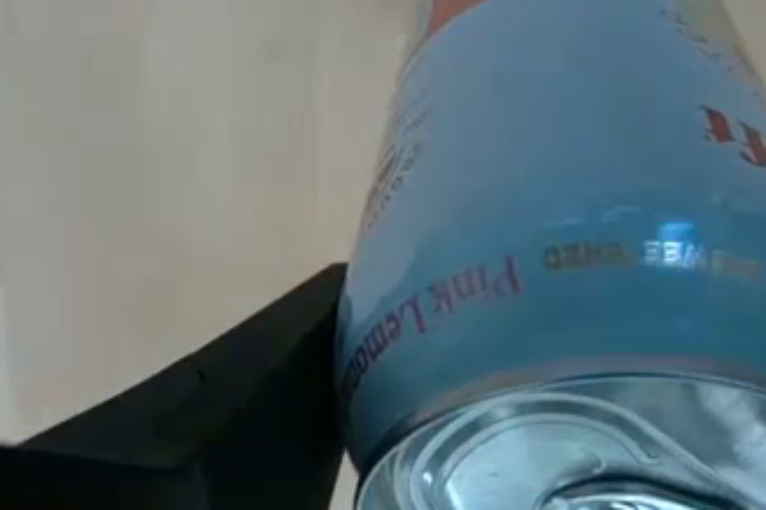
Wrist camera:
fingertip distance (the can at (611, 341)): 4 cm
